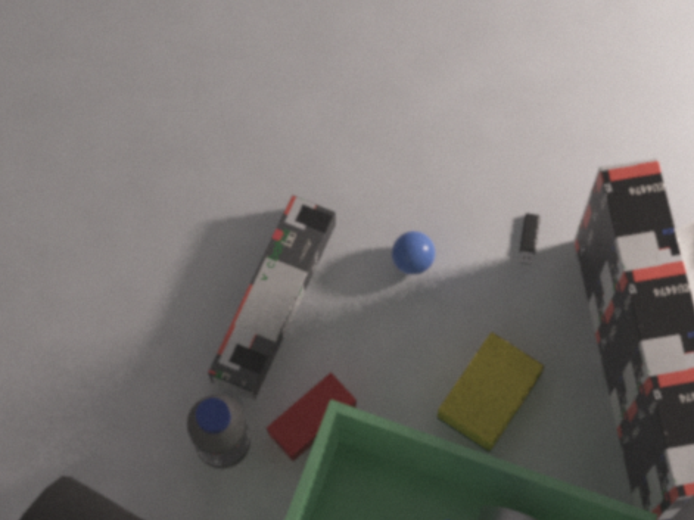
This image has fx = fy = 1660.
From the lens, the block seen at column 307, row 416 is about 1.55 meters away.
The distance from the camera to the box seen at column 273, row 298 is 1.58 meters.
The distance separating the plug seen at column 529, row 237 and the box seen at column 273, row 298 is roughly 0.26 meters.
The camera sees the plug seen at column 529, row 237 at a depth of 1.62 meters.
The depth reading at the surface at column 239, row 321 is 1.57 meters.
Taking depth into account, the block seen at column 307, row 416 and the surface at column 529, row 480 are 0.23 meters apart.
